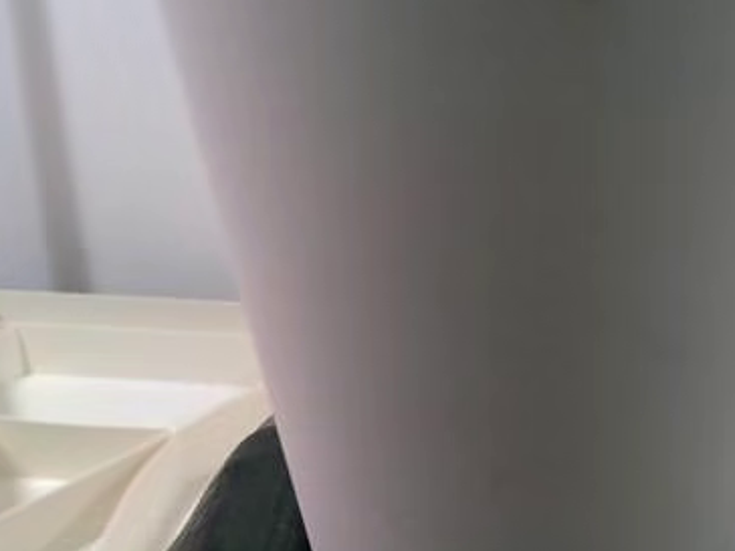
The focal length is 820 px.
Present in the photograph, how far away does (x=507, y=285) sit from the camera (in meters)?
0.052

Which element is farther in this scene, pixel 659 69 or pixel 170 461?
pixel 170 461

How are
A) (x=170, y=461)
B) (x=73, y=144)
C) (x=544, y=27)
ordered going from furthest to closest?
(x=73, y=144), (x=170, y=461), (x=544, y=27)

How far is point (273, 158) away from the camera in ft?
0.178

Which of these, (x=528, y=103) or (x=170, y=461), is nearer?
(x=528, y=103)

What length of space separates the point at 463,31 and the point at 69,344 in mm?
512

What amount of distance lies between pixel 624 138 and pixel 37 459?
1.286 ft

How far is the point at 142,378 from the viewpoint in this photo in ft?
1.662

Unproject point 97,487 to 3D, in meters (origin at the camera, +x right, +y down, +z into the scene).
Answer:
(-0.117, 0.093, 0.358)

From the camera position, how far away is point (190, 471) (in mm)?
386

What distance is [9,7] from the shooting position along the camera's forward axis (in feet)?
1.923

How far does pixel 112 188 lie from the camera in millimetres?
626

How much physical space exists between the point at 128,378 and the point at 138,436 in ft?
0.413

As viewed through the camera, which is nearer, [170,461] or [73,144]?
[170,461]

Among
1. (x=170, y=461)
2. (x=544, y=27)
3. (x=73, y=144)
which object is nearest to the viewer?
(x=544, y=27)

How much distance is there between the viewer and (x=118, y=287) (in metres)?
0.650

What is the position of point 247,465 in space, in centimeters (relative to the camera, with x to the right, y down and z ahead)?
(-1.0, 1.6, 6.9)

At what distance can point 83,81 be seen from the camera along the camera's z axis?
23.47 inches

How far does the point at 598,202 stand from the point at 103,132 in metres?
0.607

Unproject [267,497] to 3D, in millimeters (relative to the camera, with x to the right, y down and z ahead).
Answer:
(-8, 18, 65)

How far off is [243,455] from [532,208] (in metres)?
0.036

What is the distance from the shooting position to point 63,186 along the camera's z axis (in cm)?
63.6
